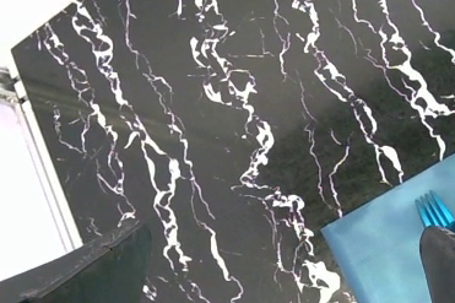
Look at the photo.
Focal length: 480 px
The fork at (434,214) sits 295 millimeters from the gripper's fingertips.
